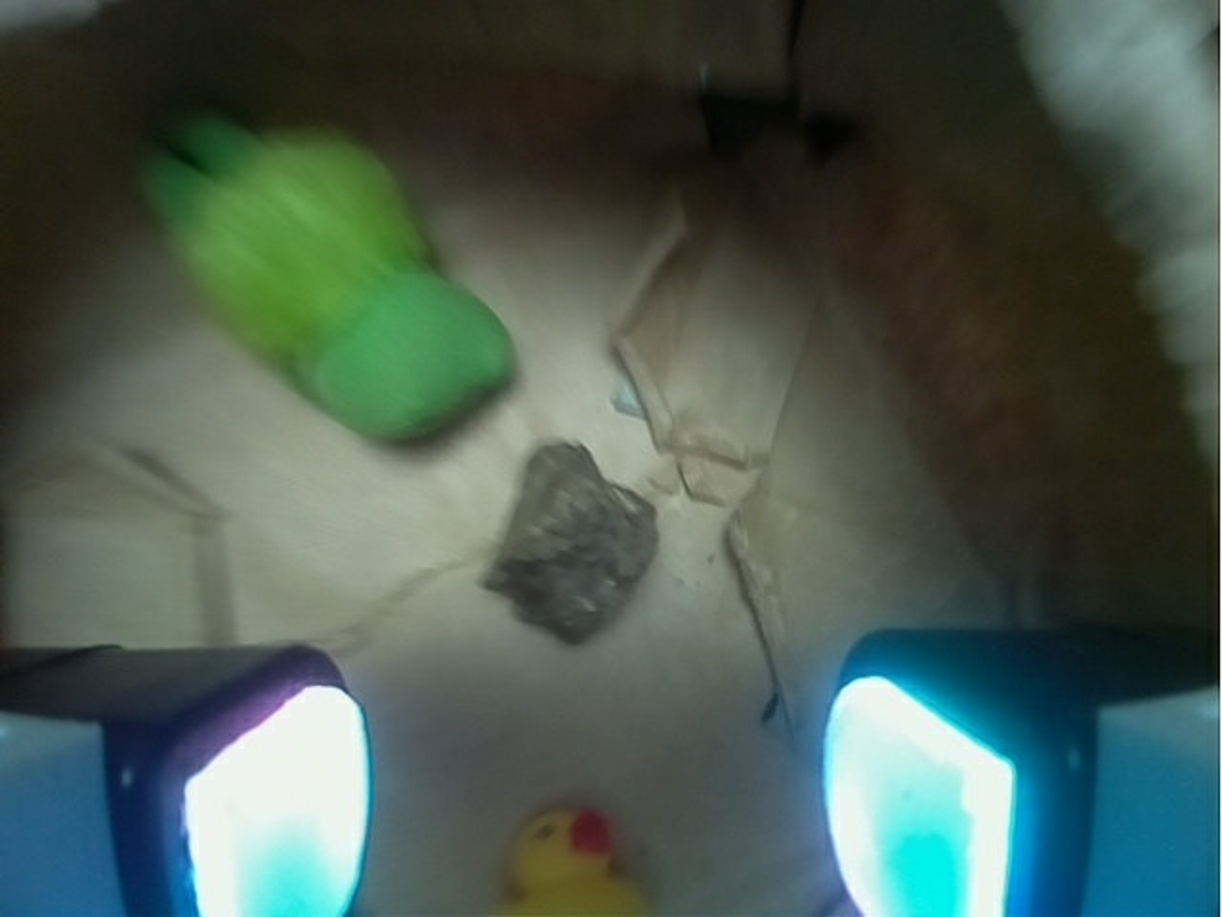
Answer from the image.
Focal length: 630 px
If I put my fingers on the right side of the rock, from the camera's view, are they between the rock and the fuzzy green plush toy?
no
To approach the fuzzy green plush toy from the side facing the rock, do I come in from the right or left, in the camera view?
right
